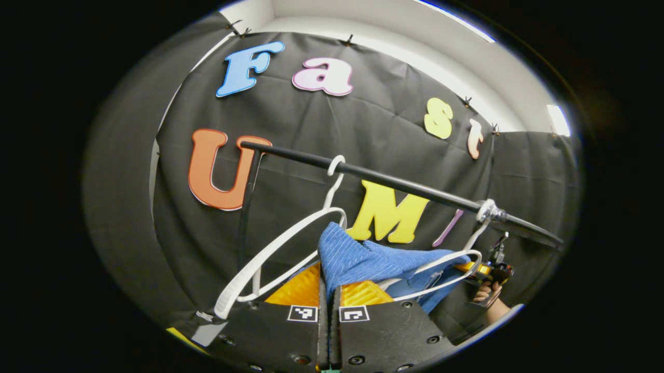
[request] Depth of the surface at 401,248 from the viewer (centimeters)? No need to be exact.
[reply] 63 cm
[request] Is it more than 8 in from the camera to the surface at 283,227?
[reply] yes
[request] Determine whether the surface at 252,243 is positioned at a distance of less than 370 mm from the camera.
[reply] no
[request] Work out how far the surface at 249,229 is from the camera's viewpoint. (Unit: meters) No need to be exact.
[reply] 0.50 m
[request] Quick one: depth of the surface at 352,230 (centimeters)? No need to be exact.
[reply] 56 cm
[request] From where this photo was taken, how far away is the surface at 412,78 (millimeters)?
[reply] 483 mm
